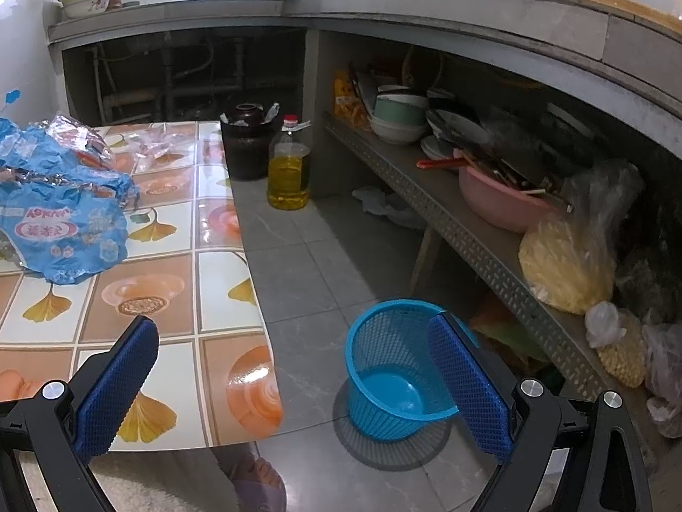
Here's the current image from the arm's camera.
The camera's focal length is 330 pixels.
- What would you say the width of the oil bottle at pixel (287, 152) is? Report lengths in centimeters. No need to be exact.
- 15 centimeters.
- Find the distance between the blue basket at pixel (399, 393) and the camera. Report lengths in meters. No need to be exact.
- 0.64 meters.
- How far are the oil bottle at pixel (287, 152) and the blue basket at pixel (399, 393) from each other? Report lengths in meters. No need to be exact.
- 0.87 meters.
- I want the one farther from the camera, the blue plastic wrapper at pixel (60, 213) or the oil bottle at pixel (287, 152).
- The oil bottle.
